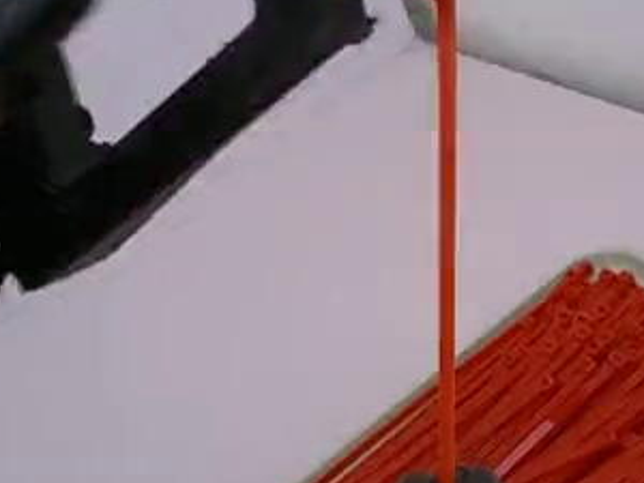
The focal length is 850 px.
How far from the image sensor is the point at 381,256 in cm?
62.8

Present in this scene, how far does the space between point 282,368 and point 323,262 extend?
4.06 inches

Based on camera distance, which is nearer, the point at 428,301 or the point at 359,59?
the point at 428,301

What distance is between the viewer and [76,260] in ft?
0.484

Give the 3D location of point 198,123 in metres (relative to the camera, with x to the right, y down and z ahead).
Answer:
(-0.018, -0.017, 0.126)

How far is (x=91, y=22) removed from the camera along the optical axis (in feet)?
2.432

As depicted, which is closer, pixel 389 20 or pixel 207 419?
pixel 207 419

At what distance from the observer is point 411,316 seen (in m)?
0.563

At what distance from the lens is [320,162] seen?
2.549 ft

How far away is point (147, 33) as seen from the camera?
0.764 m

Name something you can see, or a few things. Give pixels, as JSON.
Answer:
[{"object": "cable tie", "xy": [447, 245]}]

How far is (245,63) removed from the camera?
0.392 ft

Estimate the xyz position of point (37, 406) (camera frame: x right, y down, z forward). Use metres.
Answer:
(-0.209, 0.123, 0.671)

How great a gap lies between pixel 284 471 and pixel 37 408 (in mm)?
247

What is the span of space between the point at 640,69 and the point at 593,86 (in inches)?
2.81

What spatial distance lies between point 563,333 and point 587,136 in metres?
0.223

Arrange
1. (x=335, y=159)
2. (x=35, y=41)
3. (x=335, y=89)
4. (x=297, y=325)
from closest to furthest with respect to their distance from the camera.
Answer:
(x=35, y=41), (x=297, y=325), (x=335, y=159), (x=335, y=89)

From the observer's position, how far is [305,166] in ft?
2.563
